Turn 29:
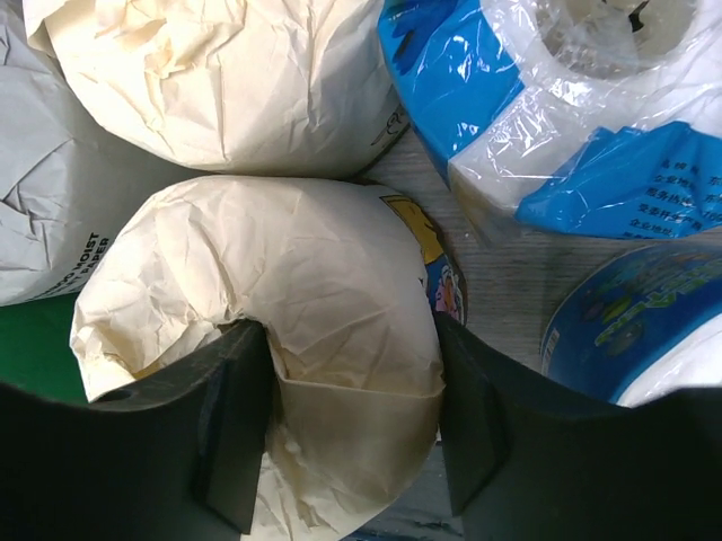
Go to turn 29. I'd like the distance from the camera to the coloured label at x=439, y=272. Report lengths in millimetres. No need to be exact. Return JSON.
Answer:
{"answer_mm": 162}
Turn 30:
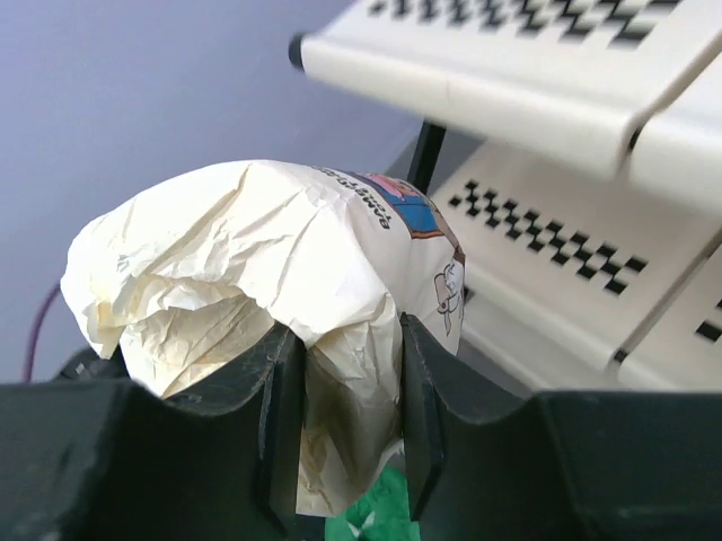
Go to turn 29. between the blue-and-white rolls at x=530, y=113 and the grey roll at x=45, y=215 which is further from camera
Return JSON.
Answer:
{"answer": "grey roll"}
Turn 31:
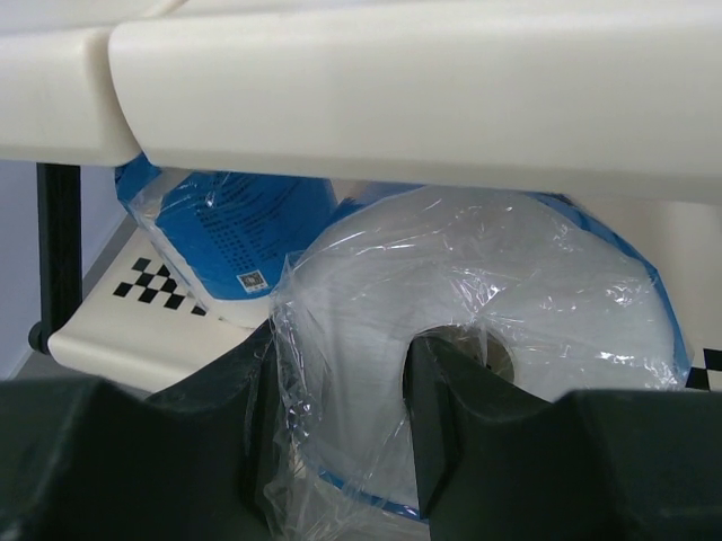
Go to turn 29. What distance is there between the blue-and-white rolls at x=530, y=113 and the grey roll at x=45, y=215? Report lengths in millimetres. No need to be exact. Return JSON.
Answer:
{"answer_mm": 141}
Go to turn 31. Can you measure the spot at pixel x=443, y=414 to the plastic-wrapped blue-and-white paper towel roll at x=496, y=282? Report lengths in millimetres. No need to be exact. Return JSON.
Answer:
{"answer_mm": 63}
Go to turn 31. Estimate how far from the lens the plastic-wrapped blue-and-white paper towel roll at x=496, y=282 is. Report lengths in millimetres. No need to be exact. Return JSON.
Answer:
{"answer_mm": 129}
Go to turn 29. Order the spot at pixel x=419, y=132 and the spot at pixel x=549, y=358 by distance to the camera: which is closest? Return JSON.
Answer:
{"answer": "spot at pixel x=419, y=132"}
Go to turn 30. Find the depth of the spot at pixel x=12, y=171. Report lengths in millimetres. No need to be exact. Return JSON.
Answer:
{"answer_mm": 515}
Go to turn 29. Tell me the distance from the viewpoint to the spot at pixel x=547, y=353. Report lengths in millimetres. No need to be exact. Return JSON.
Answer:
{"answer_mm": 190}
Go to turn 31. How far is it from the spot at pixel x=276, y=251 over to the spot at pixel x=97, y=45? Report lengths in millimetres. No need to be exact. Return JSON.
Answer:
{"answer_mm": 156}
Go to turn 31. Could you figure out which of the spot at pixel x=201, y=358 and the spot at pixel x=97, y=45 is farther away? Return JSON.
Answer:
{"answer": "spot at pixel x=201, y=358"}
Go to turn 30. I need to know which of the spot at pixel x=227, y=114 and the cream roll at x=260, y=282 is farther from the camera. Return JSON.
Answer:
{"answer": "spot at pixel x=227, y=114"}
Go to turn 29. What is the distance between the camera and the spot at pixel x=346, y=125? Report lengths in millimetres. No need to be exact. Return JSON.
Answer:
{"answer_mm": 138}
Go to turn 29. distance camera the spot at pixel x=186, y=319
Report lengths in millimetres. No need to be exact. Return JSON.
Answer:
{"answer_mm": 114}
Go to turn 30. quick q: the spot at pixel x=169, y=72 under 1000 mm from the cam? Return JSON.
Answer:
{"answer": true}
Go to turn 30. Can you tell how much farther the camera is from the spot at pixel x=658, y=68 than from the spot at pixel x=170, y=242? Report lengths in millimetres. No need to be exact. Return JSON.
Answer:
{"answer_mm": 39}
